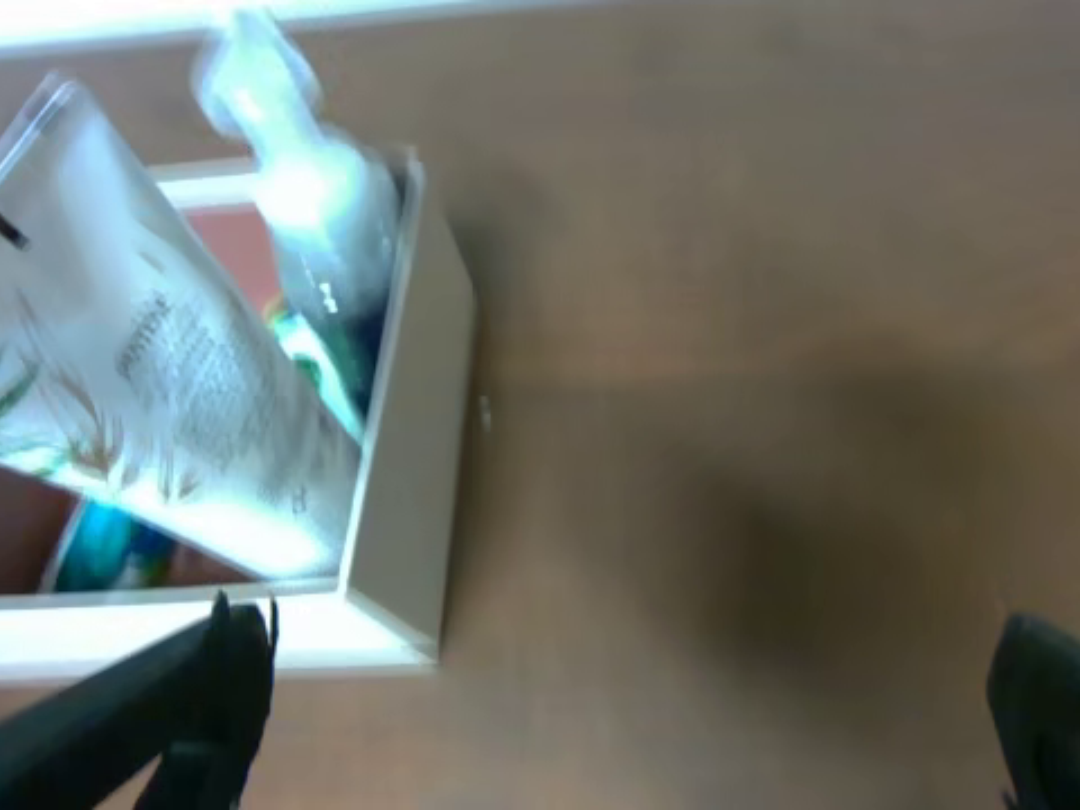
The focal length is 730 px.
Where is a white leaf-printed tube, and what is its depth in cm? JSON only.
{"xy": [106, 379], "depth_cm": 15.9}
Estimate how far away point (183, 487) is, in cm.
17.9
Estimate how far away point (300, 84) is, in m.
0.238
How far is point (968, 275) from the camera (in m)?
0.367
